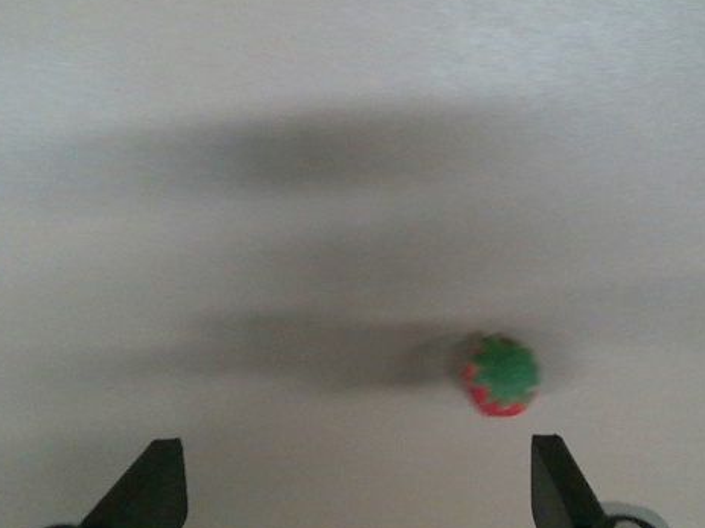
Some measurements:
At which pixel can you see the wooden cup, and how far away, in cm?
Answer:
wooden cup not visible
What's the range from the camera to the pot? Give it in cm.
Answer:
not visible
Estimate the camera's range to the strawberry. Give it in cm.
Answer:
about 25.3 cm
